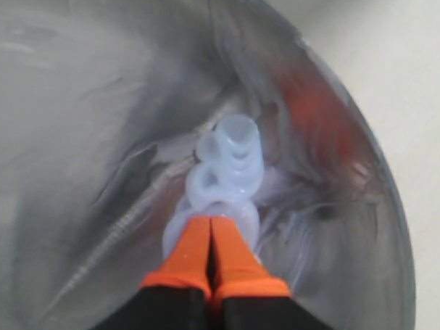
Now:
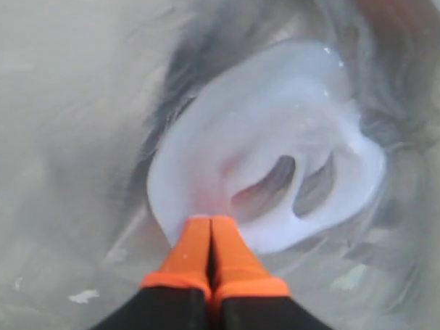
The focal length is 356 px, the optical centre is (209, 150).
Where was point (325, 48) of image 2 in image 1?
[252, 119]
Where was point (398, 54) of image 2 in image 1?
[310, 127]
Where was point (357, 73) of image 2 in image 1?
[279, 141]
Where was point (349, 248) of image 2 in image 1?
hidden
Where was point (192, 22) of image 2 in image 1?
[140, 91]
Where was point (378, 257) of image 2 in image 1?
hidden
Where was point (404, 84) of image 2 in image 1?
[317, 152]
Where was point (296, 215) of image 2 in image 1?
hidden
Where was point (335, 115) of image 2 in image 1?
[263, 176]
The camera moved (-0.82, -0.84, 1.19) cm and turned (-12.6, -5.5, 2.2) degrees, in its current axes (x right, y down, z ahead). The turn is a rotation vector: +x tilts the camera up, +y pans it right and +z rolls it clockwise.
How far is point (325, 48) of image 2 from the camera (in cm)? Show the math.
In image 1: (252, 119)
Lens distortion: small
With the camera's turn undone = (252, 119) rotated by (12.6, 5.5, -2.2) degrees = (287, 33)
Disparity in x = 287 − 325 = -38 px
Pixels from centre = 287 − 209 = 78 px
Depth = (focal length × move right − pixels from centre × move ahead) ÷ disparity = (356 × (-0.82) − 78 × 1.19) ÷ (-38) = (-291.92 − 92.82) ÷ (-38) = -384.74 ÷ (-38) = 10.1 cm
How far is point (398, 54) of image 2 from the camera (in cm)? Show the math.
In image 1: (310, 127)
Lens distortion: small
With the camera's turn undone = (310, 127) rotated by (12.6, 5.5, -2.2) degrees = (351, 39)
Disparity in x = 351 − 398 = -47 px
Pixels from centre = 351 − 209 = 142 px
Depth = (focal length × move right − pixels from centre × move ahead) ÷ disparity = (356 × (-0.82) − 142 × 1.19) ÷ (-47) = (-291.92 − 168.98) ÷ (-47) = -460.9 ÷ (-47) = 9.8 cm
